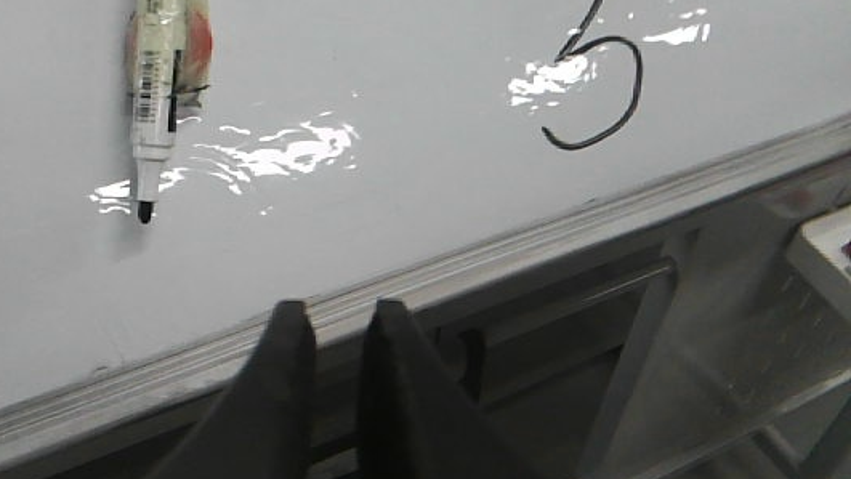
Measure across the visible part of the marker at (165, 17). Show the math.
Real span ≈ 1.6 cm
Edges: (136, 15), (186, 19)
Span in the image = √((186 − 136)² + (19 − 15)²) = 50 px
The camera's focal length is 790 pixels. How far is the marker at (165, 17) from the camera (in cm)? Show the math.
Distance = focal length × real span ÷ span in the image = 790 × 1.6 ÷ 50 = 25.3 cm
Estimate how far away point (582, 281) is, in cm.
35.1
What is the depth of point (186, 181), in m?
0.289
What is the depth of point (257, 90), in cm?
29.9
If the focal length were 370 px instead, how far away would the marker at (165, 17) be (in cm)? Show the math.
Distance = focal length × real span ÷ span in the image = 370 × 1.6 ÷ 50 = 11.8 cm
